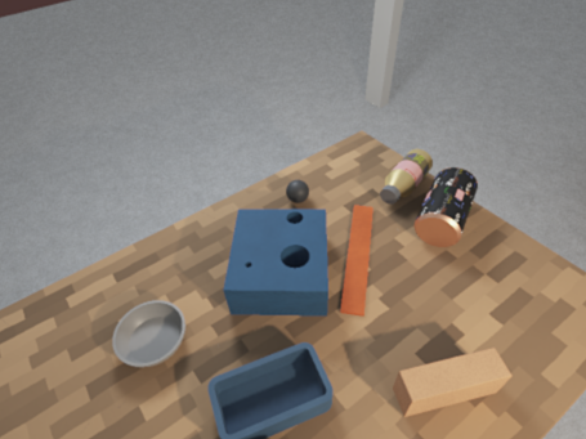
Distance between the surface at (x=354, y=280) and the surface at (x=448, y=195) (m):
0.187
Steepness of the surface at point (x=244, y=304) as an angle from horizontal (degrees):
90
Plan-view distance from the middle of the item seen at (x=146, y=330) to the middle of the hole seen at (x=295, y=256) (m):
0.205
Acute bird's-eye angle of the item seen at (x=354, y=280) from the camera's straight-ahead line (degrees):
13
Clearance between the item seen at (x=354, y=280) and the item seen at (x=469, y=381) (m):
0.097
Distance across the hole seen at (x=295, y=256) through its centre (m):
0.039
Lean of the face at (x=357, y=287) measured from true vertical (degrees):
90
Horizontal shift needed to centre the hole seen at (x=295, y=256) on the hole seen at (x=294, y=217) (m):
0.071
